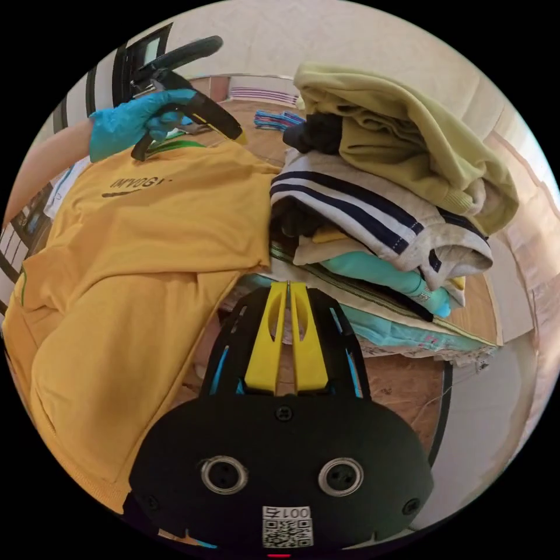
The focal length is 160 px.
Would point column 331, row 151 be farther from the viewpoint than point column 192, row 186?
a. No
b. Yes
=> a
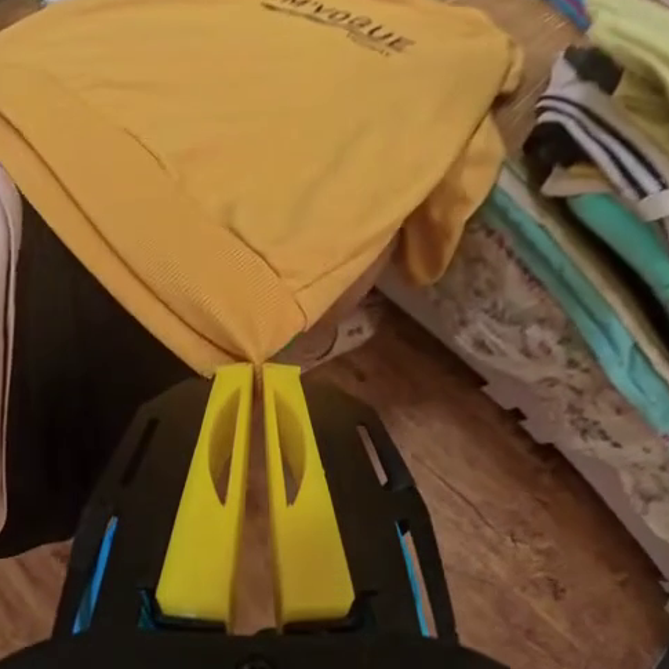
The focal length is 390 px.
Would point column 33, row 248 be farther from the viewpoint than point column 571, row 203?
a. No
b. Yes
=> a
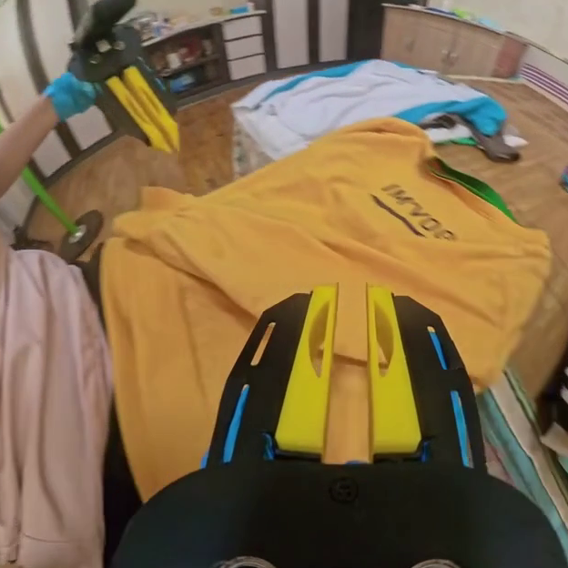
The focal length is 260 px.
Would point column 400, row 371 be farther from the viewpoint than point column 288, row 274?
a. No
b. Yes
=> a
